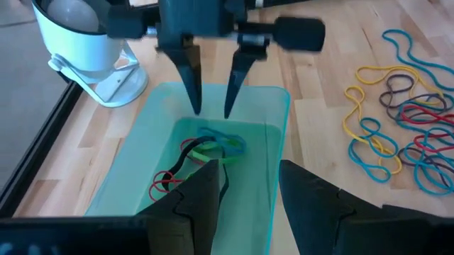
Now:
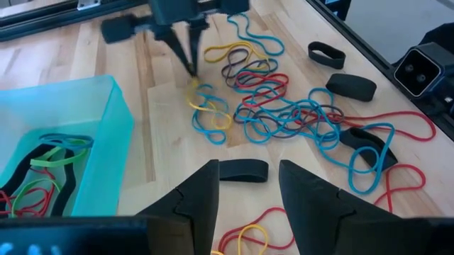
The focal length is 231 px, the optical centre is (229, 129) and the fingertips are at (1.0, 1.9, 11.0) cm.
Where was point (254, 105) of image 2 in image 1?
[430, 150]
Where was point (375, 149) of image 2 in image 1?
out of view
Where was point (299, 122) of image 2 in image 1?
out of view
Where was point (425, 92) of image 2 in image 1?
out of view
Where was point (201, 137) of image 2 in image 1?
[358, 169]
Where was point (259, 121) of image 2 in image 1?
[435, 168]
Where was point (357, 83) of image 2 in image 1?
out of view
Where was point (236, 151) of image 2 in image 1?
[402, 196]
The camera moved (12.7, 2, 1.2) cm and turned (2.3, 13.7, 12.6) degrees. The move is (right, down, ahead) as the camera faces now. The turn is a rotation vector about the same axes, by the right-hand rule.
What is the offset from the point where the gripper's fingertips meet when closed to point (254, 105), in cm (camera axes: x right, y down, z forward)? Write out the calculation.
Same point in image 1: (430, 150)
Lens distortion: small
With the camera's turn undone = (430, 150) rotated by (-2.3, -13.7, -12.6) degrees = (349, 123)
Shift in x = 349 - 254 = 95 px
Pixels from centre = 349 - 229 = 120 px
Depth = (focal length * move right - pixels from centre * move ahead) / shift = (231 * 12.7 - 120 * 1.2) / 95 = (2933.7 - 144) / 95 = 2789.7 / 95 = 29.4 cm
Right of the camera = (x - centre x) * depth / focal length = (254 - 229) * 29.4 / 231 = 3.2 cm
Down from the camera = (y - centre y) * depth / focal length = (105 - 129) * 29.4 / 231 = -3.1 cm
From the fingertips = (right, down, depth) - fingertips = (3.2, -3.1, 29.4) - (1.0, 1.9, 11.0) = (2.2, -5.0, 18.4) cm
If I closed now, would that point be between the fingertips? no
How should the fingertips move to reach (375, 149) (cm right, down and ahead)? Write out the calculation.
Same point in image 1: out of view, so can't triangulate
Depth: about 23.0 cm
Right of the camera: about 14.8 cm
Down from the camera: about 2.0 cm
From the fingertips = (right, down, depth) - fingertips = (14.8, 2.0, 23.0) - (1.0, 1.9, 11.0) = (13.8, 0.1, 12.0) cm
If I closed now, would that point be between the fingertips? no
